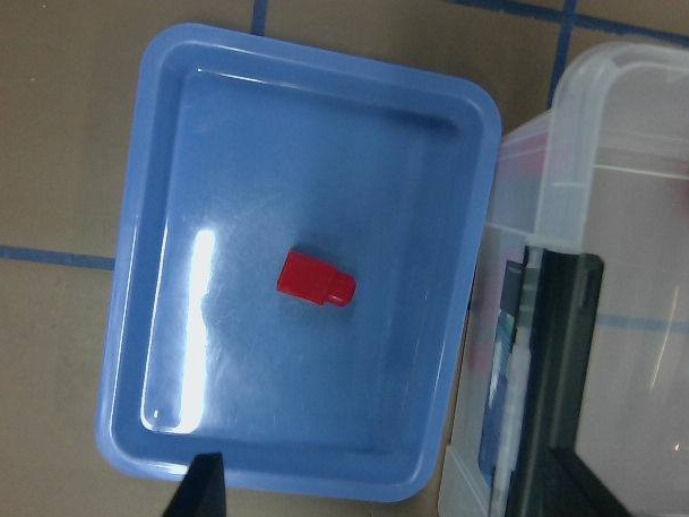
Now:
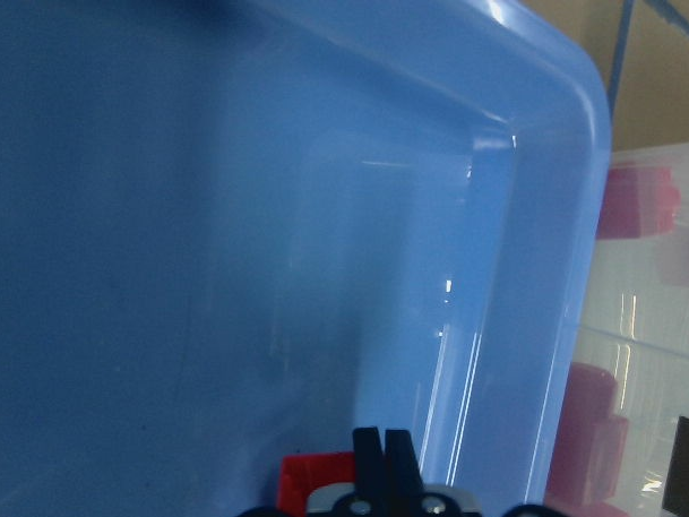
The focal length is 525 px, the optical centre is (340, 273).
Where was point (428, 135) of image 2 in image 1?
[426, 152]
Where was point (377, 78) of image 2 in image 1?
[390, 127]
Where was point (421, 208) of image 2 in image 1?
[423, 192]
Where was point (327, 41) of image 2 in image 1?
[359, 115]
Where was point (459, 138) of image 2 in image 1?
[449, 152]
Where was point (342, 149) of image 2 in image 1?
[371, 164]
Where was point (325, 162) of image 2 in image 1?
[362, 170]
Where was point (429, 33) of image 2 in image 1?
[405, 105]
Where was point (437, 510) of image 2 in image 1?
on the gripper
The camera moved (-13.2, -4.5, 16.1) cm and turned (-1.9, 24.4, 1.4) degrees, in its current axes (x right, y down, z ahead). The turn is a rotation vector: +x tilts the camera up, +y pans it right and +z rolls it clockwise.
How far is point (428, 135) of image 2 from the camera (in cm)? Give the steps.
In image 1: (426, 152)
Lens distortion: small
With the camera's turn undone = (426, 152) rotated by (1.9, -24.4, -1.4) degrees = (195, 131)
Parallax in x = 195 − 428 = -233 px
Pixels from centre = 195 − 340 = -145 px
Depth = (focal length × move right − pixels from centre × move ahead) / parallax = (525 × (-13.2) − (-145) × 16.1) / (-233) = (-6930 − (-2334.5)) / (-233) = -4595.5 / (-233) = 19.7 cm
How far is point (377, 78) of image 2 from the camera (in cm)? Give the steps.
In image 1: (390, 127)
Lens distortion: small
With the camera's turn undone = (390, 127) rotated by (1.9, -24.4, -1.4) degrees = (155, 101)
Parallax in x = 155 − 377 = -222 px
Pixels from centre = 155 − 340 = -185 px
Depth = (focal length × move right − pixels from centre × move ahead) / parallax = (525 × (-13.2) − (-185) × 16.1) / (-222) = (-6930 − (-2978.5)) / (-222) = -3951.5 / (-222) = 17.8 cm
